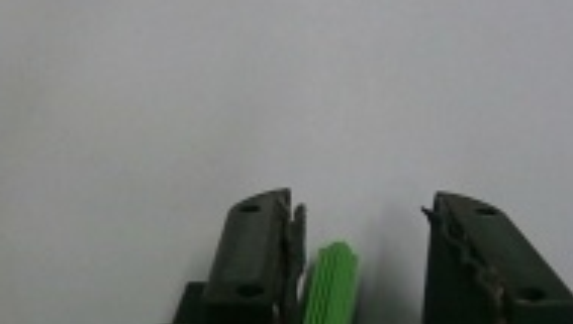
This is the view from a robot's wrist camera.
> Depth estimate for the spot at pixel <526, 207>, please. Give it in inches. Digits only.
4.8
> How far does the camera sit from the spot at pixel <22, 162>, in inches? Digits only.
4.8
> What is the distance between the spot at pixel <22, 162> and the spot at pixel <438, 31>, measured point to point, in inches? Digits only.
3.4
> Please tell me the depth of the spot at pixel <438, 31> as seen from the camera. Give it in inches. Digits only.
5.6
> Depth estimate for the spot at pixel <338, 19>, please. Give it in inches. Digits only.
5.6
> camera to the spot at pixel <419, 143> distance pls
Give it in inches. Digits only.
5.0
> distance the spot at pixel <526, 207> and the spot at pixel <338, 19>
Give it in inches. Digits only.
2.2
